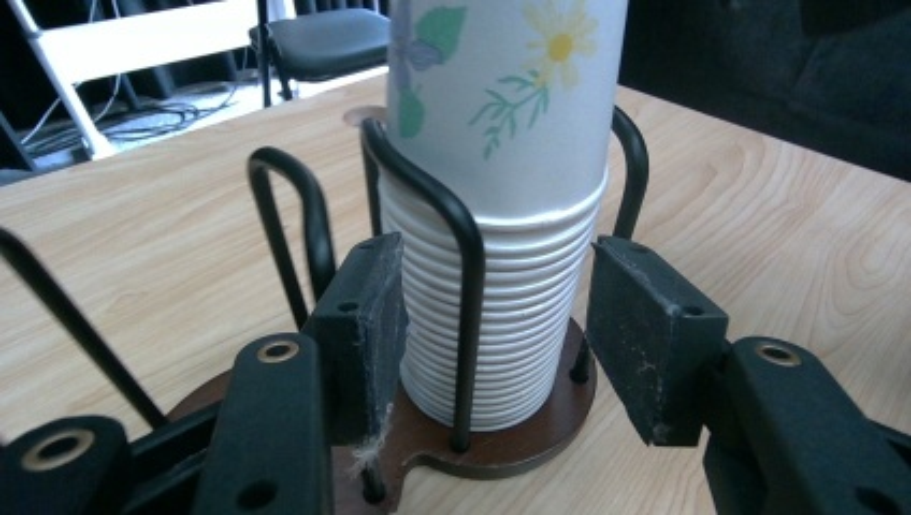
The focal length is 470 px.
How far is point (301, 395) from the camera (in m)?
0.06
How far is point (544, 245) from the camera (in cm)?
13.4
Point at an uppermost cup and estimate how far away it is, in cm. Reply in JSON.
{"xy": [503, 65], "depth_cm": 10.5}
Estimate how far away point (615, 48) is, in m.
0.12
